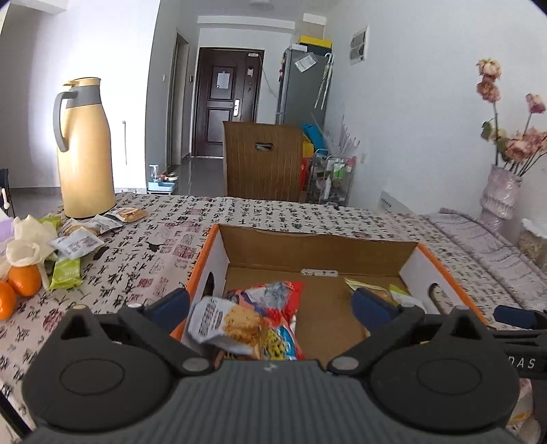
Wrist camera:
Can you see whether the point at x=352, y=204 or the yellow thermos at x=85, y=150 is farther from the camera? point at x=352, y=204
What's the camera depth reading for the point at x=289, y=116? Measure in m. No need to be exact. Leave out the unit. 2.8
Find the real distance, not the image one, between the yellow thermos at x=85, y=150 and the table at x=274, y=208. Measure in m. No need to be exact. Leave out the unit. 0.5
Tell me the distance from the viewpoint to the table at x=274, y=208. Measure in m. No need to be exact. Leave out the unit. 0.6
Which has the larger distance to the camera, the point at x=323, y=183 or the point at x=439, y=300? point at x=323, y=183
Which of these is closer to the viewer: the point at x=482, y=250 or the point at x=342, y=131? point at x=482, y=250
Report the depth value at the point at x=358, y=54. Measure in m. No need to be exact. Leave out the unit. 1.8
